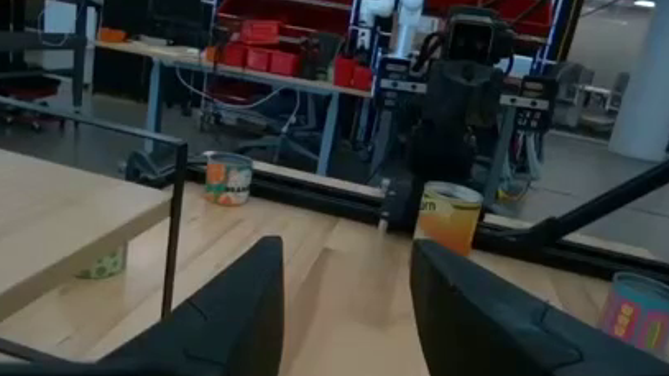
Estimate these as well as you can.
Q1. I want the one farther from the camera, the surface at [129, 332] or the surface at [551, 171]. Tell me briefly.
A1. The surface at [551, 171] is more distant.

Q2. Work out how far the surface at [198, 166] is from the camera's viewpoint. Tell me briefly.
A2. The depth is 79.7 cm.

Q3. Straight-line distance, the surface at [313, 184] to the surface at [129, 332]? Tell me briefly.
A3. My estimate is 45.6 cm.

